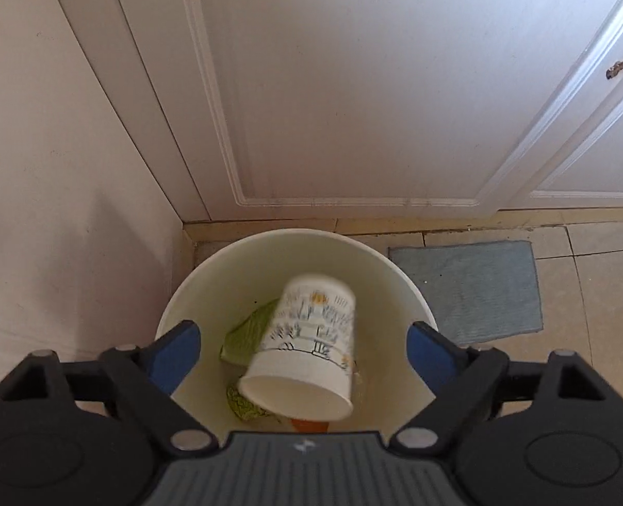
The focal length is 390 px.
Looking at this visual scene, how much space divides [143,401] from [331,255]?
0.29 m

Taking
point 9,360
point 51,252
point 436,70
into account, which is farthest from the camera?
point 436,70

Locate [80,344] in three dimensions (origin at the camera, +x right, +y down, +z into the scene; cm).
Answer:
(-22.0, 9.0, 31.4)

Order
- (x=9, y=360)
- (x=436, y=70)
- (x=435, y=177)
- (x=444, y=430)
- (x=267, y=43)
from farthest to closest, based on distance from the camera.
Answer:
(x=435, y=177)
(x=436, y=70)
(x=267, y=43)
(x=9, y=360)
(x=444, y=430)

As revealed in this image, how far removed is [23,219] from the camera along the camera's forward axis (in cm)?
23.5

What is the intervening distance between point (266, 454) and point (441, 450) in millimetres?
29

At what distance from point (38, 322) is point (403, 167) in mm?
526

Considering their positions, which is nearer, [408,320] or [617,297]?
[408,320]

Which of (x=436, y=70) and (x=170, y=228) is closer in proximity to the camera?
(x=436, y=70)

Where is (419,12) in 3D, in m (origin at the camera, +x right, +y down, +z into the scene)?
(0.102, -0.223, 0.299)

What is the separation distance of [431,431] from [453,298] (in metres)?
0.81

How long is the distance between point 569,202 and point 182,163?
0.82 meters

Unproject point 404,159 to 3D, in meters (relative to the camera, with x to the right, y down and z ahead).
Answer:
(0.140, -0.140, 0.558)

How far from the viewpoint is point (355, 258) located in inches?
13.61

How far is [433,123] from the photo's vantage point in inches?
18.45

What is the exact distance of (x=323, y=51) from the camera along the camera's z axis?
0.35 m

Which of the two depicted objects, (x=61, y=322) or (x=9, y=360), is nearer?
(x=9, y=360)

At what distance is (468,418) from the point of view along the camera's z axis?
0.07m

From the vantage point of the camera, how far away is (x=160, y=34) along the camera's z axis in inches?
12.25

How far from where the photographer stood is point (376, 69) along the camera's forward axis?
1.239ft

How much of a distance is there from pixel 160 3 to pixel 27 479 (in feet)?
1.19

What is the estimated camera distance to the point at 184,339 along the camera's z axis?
13.2 centimetres

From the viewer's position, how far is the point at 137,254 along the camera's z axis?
48.8cm
